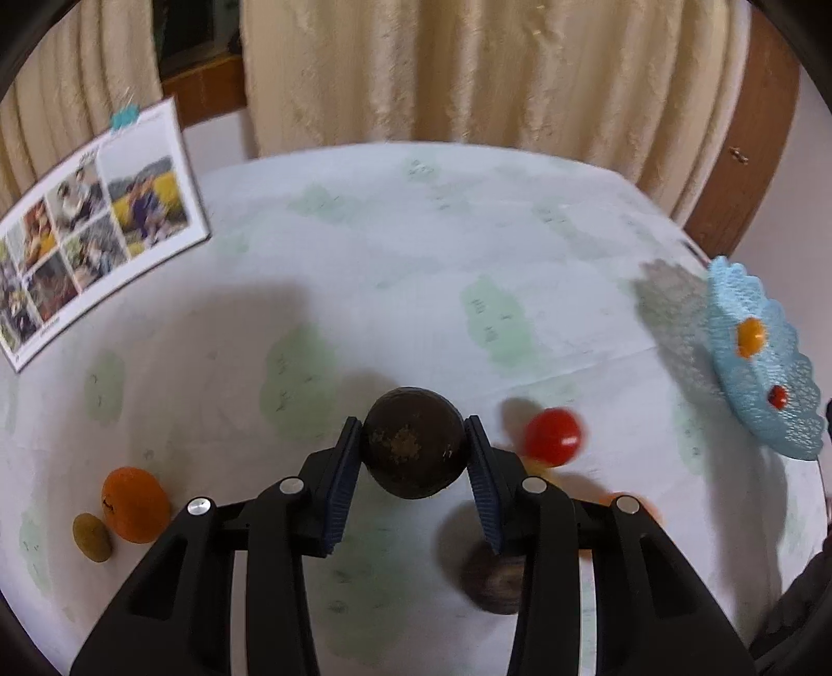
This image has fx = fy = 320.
1. Between the tomato at column 553, row 440 and the image centre, which has the smaller pixel x-coordinate, the centre or the object?
the centre
2. Would a coin placed midway between the tomato at column 553, row 440 and the dark round fruit at column 414, row 449 be on the left of the dark round fruit at column 414, row 449 in the photo?
no
